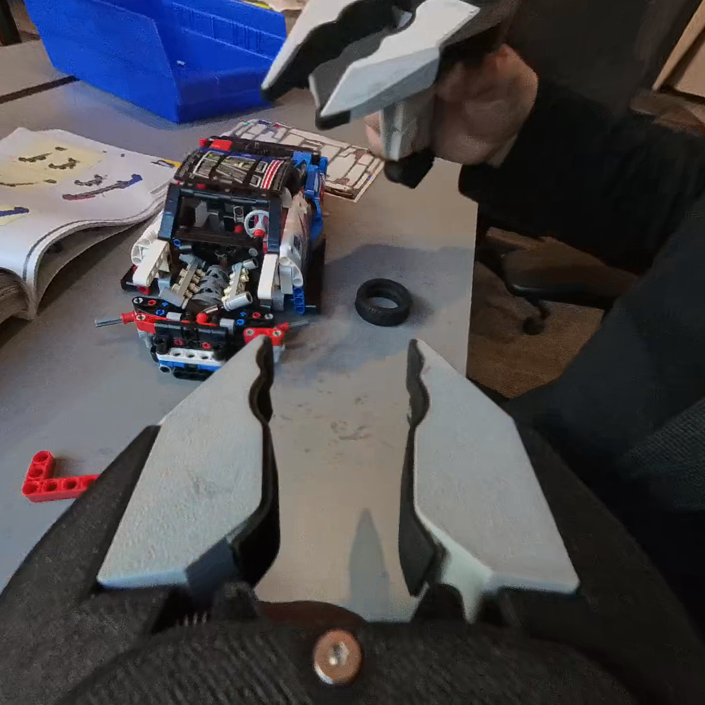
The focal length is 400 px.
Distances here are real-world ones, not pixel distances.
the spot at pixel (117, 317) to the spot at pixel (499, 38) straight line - 27.1cm
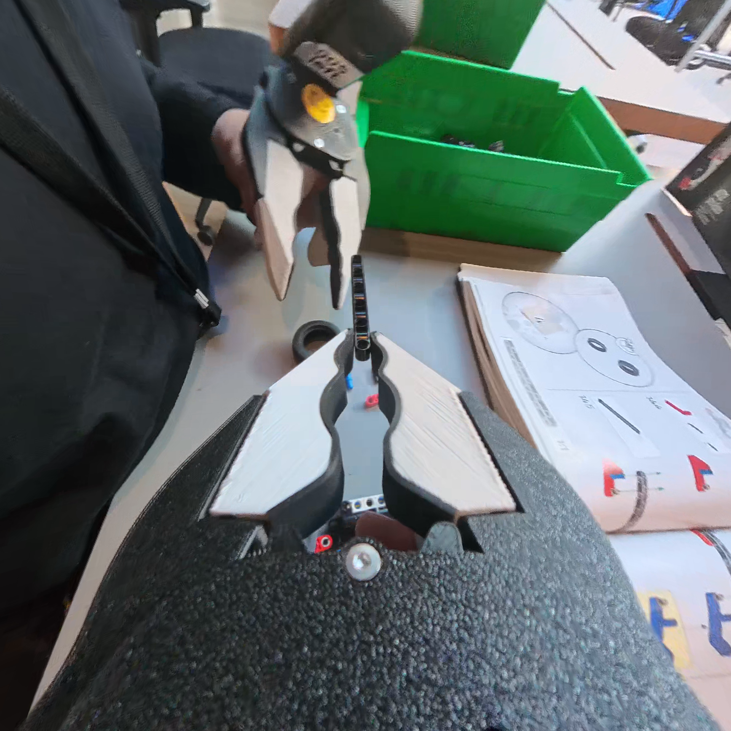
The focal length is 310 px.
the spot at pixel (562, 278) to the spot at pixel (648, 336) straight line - 10.9cm
